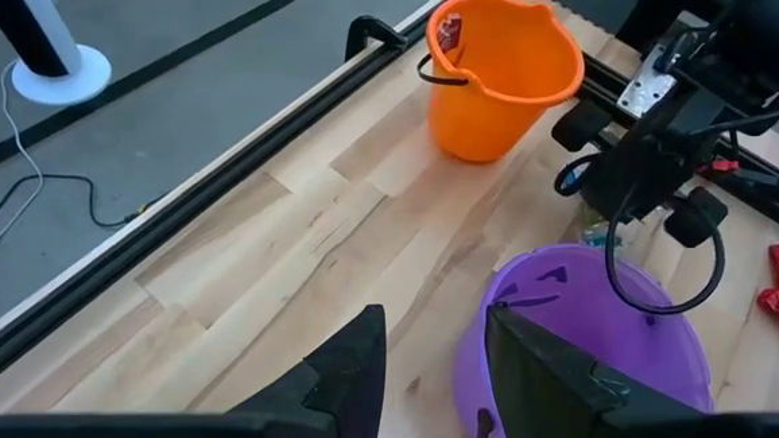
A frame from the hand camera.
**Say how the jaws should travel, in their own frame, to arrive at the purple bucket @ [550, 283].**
12.5cm right / 10.8cm down / 25.7cm forward.

